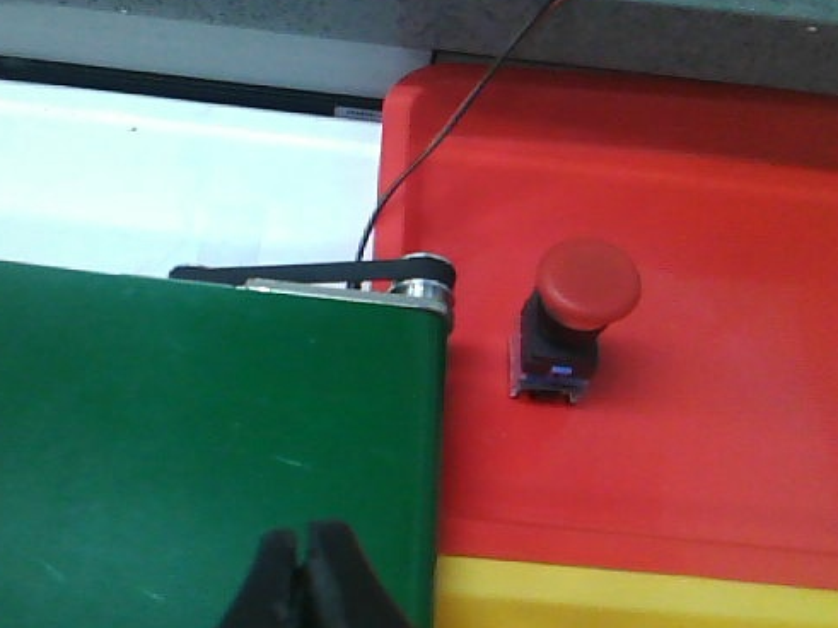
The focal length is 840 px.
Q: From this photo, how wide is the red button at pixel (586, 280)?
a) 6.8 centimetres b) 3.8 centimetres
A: b) 3.8 centimetres
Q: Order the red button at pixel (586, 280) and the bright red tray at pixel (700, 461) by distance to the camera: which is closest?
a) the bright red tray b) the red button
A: b) the red button
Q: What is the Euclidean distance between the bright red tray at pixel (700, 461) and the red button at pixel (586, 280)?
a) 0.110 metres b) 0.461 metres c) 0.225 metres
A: a) 0.110 metres
